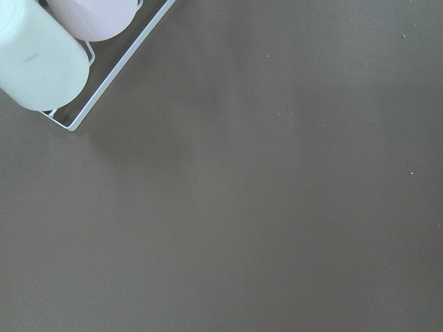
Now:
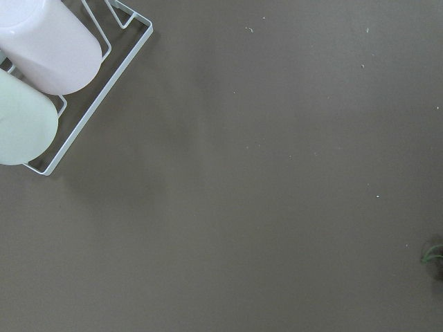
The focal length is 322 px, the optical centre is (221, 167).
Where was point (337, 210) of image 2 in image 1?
[369, 185]
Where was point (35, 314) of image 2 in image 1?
[55, 271]
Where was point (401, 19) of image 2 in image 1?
out of view
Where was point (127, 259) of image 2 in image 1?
[151, 220]
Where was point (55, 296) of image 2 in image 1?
[76, 254]
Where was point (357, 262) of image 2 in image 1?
[387, 239]
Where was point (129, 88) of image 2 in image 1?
[159, 45]
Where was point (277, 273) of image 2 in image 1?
[303, 245]
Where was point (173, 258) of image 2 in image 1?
[197, 223]
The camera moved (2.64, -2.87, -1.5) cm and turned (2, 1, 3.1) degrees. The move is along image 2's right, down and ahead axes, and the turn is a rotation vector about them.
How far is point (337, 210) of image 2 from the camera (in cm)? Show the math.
In image 1: (369, 185)
Lens distortion: small
With the camera's turn undone = (369, 185) rotated by (-2, -1, -3.1) degrees = (364, 188)
Disparity in x = 364 - 337 = 27 px
Pixels from centre = 364 - 221 = 143 px
Depth = (focal length * move right - pixels from centre * move ahead) / disparity = (322 * 2.64 - 143 * (-1.5)) / 27 = (850.08 - (-214.5)) / 27 = 1064.58 / 27 = 39.4 cm
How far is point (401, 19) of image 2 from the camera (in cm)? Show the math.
In image 1: out of view, so can't triangulate
Estimated depth: about 45.2 cm
